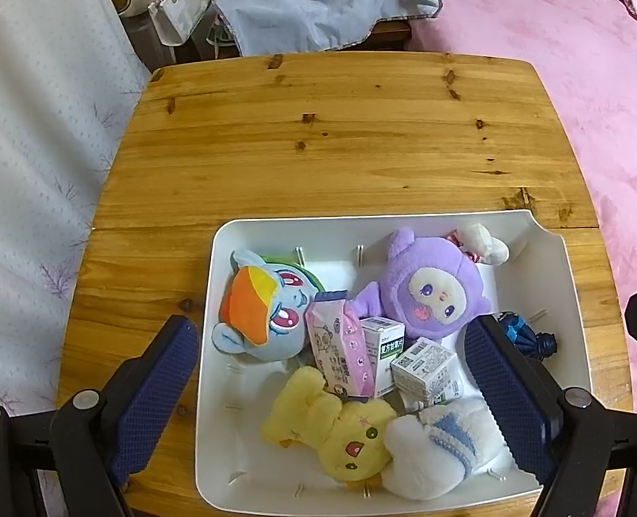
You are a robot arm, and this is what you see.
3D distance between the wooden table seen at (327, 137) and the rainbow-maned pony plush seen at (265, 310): 26.1 centimetres
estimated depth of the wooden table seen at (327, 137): 46.2 centimetres
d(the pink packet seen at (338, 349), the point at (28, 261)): 49.7 centimetres
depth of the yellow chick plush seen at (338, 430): 27.9 centimetres
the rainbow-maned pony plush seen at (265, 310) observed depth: 29.4 centimetres
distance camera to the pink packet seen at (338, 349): 28.2 centimetres
